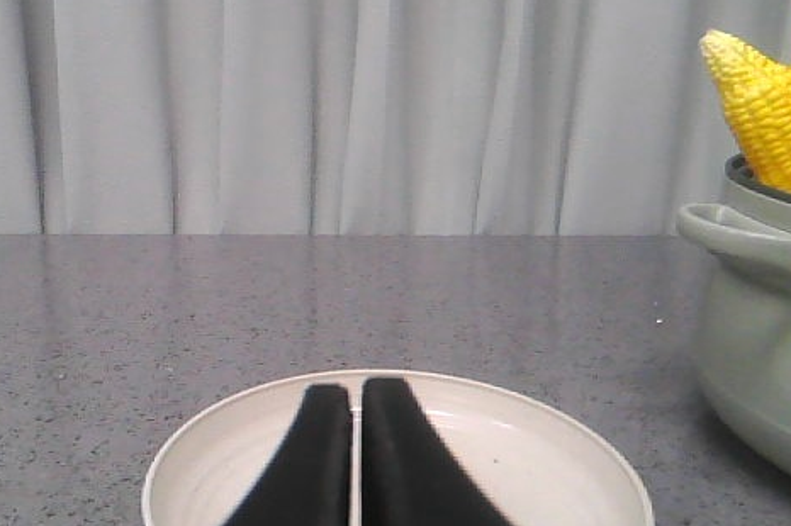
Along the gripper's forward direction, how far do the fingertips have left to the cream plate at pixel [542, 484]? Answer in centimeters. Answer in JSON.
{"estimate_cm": 19.3}
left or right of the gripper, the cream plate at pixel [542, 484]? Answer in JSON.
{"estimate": "right"}
